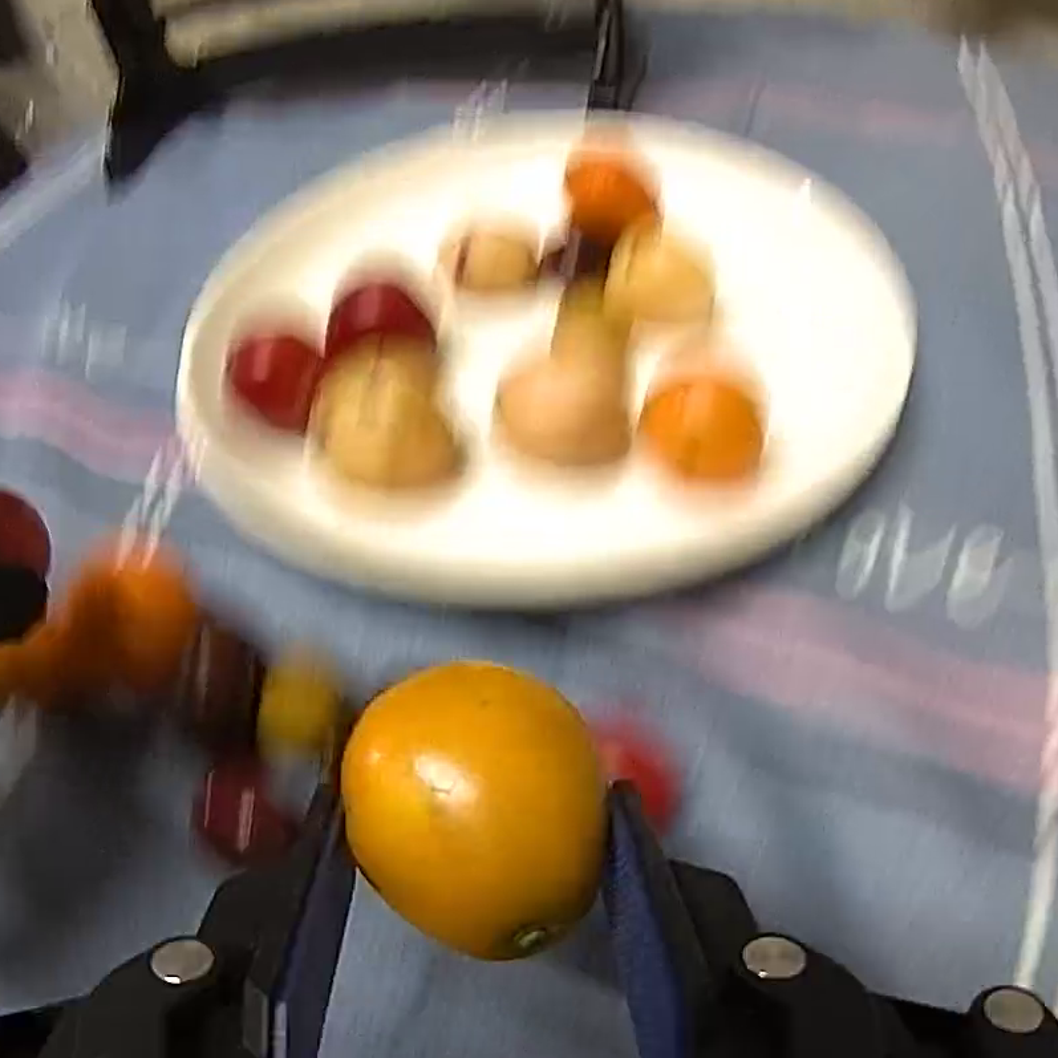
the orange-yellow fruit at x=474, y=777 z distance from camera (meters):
0.098
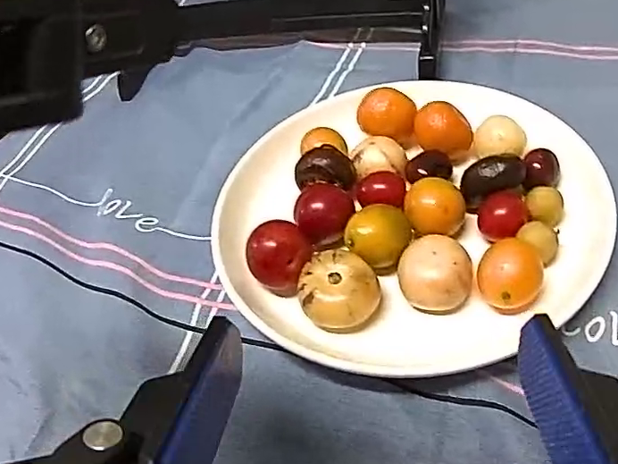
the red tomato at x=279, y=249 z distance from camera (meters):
0.307
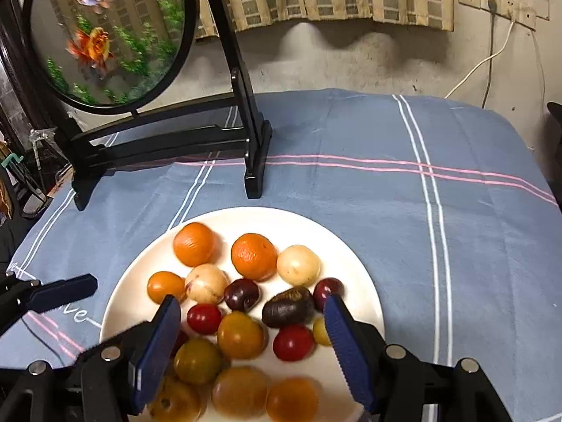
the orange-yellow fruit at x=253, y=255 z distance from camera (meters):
0.236
